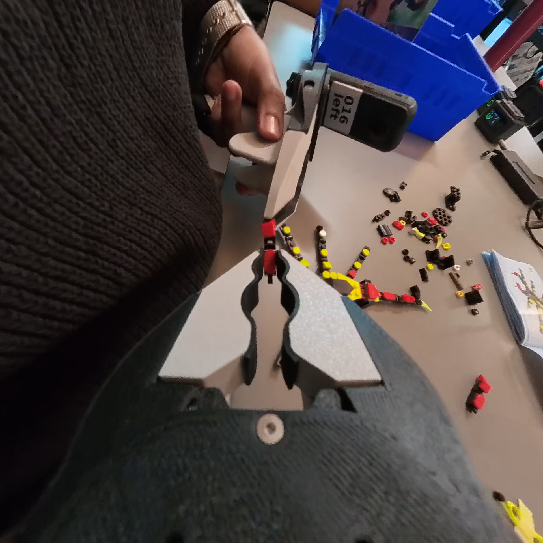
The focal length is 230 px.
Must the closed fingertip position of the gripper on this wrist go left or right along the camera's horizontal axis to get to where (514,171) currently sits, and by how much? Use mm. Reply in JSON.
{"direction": "right", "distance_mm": 484}

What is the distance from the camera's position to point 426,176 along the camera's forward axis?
1.268 feet

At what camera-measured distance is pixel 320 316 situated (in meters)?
0.084

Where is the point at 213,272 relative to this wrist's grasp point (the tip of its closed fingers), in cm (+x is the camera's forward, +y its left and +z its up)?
(5.6, 5.3, -1.6)

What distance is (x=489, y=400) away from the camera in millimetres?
237

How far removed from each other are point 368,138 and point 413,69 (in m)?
0.243

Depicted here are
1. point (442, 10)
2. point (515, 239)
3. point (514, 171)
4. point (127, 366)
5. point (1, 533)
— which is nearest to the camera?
point (127, 366)

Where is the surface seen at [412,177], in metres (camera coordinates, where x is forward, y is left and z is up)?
(0.372, -0.230, 0.153)

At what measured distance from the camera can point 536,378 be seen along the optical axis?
26.9 cm

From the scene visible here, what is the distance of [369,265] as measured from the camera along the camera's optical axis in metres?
0.267

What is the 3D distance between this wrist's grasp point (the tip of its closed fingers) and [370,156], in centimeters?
31.2

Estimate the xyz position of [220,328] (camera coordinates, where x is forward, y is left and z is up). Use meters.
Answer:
(0.079, 0.018, -0.020)

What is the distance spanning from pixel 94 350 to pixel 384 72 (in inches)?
19.72

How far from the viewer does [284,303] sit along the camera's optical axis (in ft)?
0.367

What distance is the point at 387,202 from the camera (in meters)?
0.327

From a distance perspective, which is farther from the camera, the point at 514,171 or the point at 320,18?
the point at 514,171

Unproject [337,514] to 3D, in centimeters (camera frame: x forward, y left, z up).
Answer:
(3.9, -1.1, -4.2)

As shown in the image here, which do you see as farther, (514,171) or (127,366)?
(514,171)

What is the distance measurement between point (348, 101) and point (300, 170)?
117mm

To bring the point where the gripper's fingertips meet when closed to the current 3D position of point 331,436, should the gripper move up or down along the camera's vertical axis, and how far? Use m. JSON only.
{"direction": "down", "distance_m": 0.050}

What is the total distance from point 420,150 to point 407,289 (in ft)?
1.007

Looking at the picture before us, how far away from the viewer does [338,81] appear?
21.1 centimetres

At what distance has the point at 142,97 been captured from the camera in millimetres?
103

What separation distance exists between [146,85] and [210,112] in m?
0.113

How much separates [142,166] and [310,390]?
0.121 m

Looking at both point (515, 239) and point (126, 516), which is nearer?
point (126, 516)

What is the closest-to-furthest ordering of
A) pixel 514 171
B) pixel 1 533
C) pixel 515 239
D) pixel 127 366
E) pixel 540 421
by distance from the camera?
pixel 127 366 < pixel 1 533 < pixel 540 421 < pixel 515 239 < pixel 514 171
